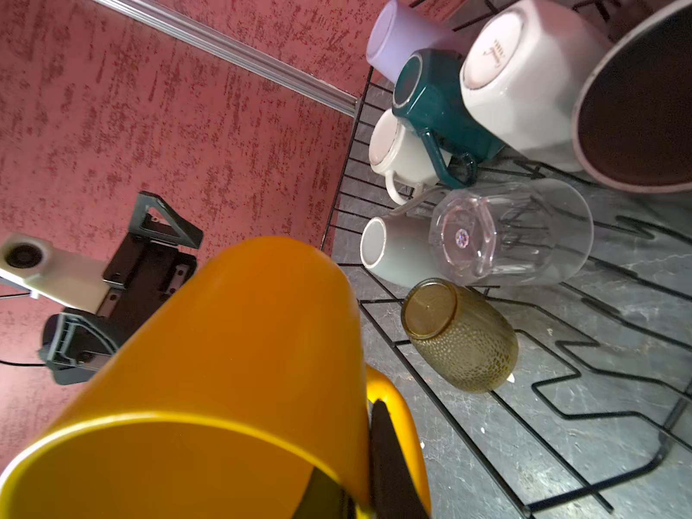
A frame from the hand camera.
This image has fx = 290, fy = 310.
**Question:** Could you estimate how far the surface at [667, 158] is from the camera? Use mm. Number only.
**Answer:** 115

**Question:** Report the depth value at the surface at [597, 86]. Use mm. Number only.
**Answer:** 139

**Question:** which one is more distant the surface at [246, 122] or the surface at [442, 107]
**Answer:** surface at [246, 122]

